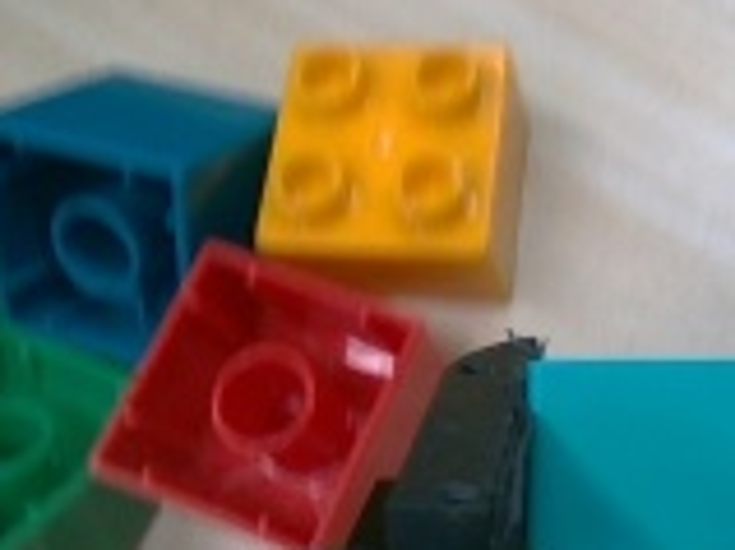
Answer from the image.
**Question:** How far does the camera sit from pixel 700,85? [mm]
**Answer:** Approx. 152 mm.

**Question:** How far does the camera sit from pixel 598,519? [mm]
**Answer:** Approx. 82 mm.

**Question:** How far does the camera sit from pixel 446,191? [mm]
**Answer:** Approx. 134 mm.

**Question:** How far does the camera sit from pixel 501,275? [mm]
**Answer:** Approx. 139 mm.

